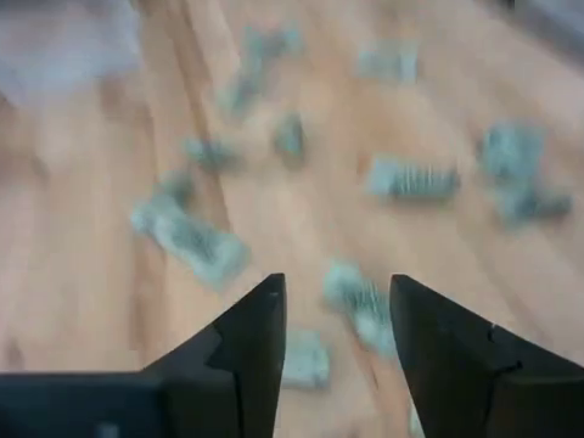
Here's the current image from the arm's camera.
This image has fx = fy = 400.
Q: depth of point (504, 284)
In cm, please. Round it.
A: 20 centimetres
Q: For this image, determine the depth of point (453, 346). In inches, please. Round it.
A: 3 inches
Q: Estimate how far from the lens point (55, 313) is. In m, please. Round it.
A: 0.21 metres
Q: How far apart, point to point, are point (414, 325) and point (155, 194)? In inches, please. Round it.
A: 8 inches
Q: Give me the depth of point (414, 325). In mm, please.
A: 87 millimetres
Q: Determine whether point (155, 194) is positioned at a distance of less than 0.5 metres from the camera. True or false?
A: True
